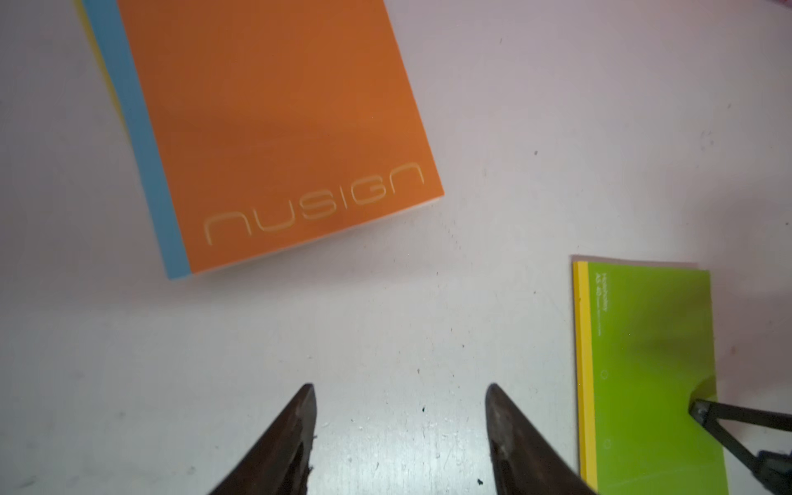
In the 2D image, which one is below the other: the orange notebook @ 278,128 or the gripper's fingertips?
The gripper's fingertips appear below the orange notebook @ 278,128 in the 2D image.
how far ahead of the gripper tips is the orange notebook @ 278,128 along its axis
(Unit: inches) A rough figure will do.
Counting only the direction the gripper points, the orange notebook @ 278,128 is ahead of the jaw tips by 4 inches.
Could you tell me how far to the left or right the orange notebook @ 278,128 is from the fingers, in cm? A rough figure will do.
Seen from the wrist camera, the orange notebook @ 278,128 is offset from the fingertips by 7 centimetres left.
